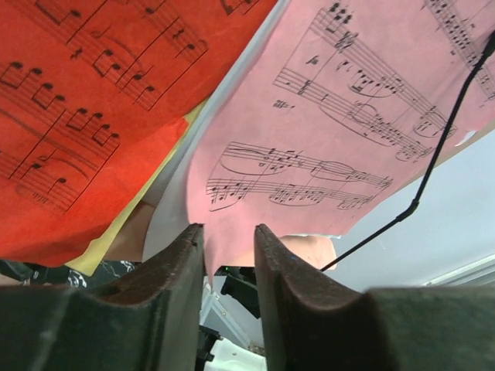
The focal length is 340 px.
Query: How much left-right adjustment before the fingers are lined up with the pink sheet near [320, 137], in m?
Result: 0.045 m to the right
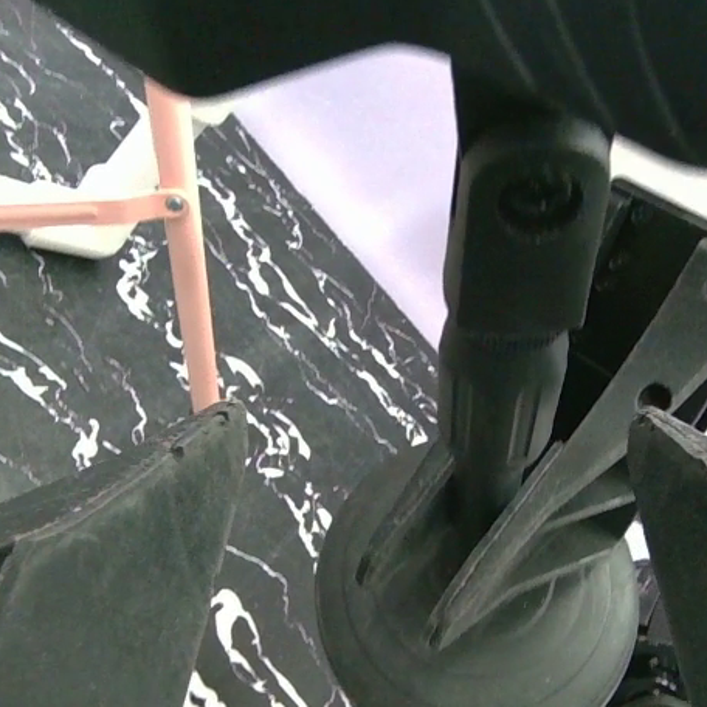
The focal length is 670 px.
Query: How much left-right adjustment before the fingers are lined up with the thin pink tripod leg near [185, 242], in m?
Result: 0.097 m to the left
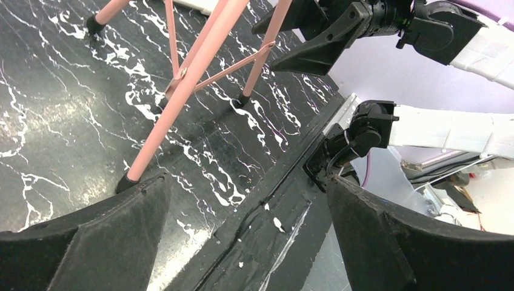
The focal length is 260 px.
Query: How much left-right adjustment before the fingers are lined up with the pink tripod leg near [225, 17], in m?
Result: 0.019 m to the left
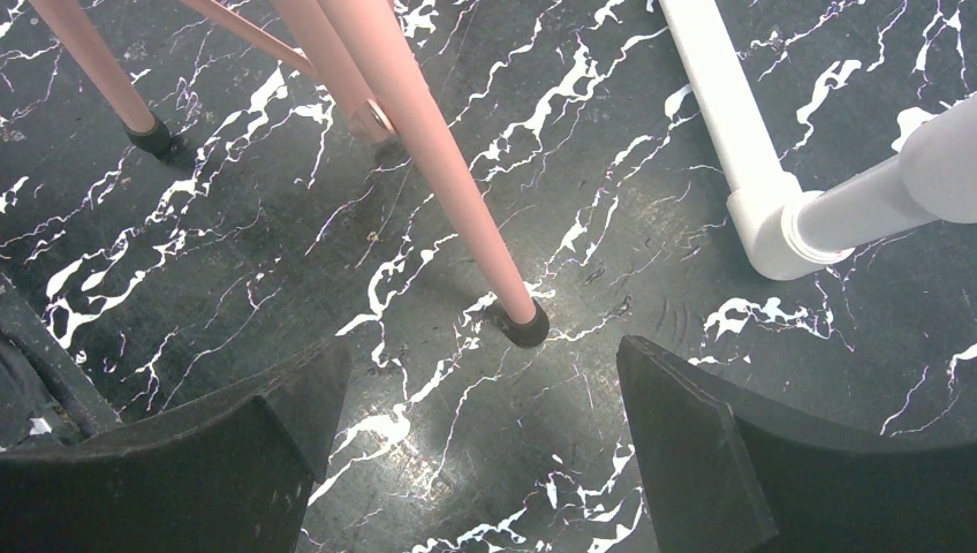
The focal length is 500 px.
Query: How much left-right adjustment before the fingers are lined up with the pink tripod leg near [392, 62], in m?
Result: 0.020 m to the left
